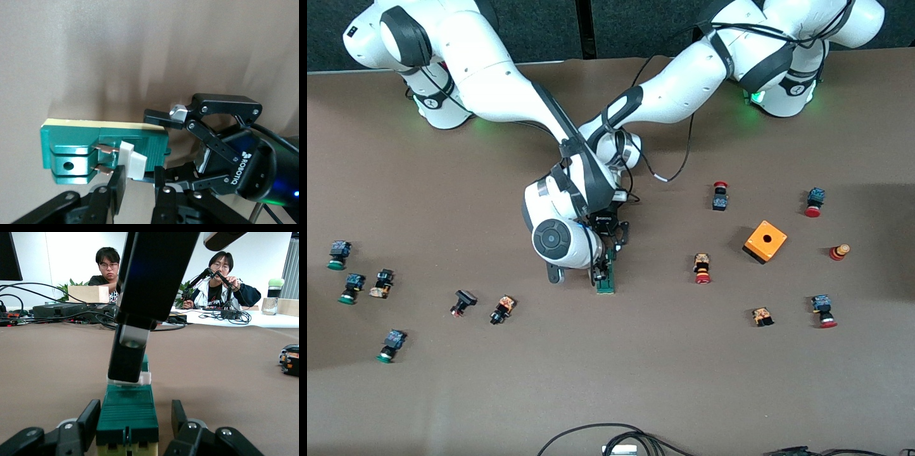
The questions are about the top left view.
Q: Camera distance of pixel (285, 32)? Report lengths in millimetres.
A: 194mm.
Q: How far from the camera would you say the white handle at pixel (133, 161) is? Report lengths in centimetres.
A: 15.2cm.
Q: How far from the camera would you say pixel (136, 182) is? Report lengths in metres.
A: 0.227m.
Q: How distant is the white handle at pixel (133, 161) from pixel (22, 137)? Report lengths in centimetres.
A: 12.0cm.
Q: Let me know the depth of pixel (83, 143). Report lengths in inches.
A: 5.9in.
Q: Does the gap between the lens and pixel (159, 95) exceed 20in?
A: No.
